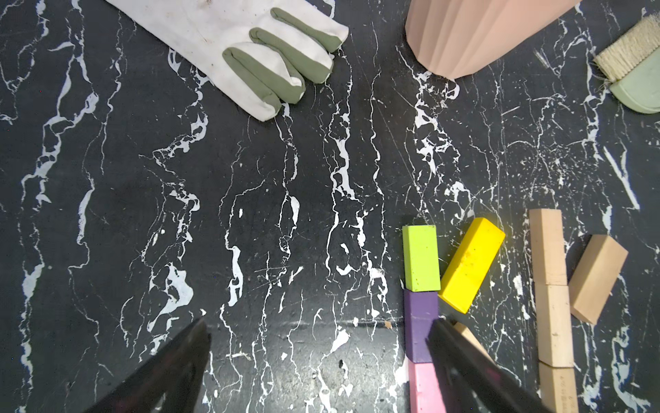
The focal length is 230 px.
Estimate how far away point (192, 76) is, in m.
0.24
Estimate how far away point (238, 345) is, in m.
0.22
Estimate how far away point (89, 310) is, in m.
0.21
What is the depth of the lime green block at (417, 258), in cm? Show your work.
Physical size ~ 3.3 cm
Edges: (404, 259), (438, 257)
Size in the image = sqrt((438 - 404)**2 + (259 - 257)**2) = 34 px
Depth = focal length * physical size / size in the image = 230 * 3.3 / 34 = 22.3 cm
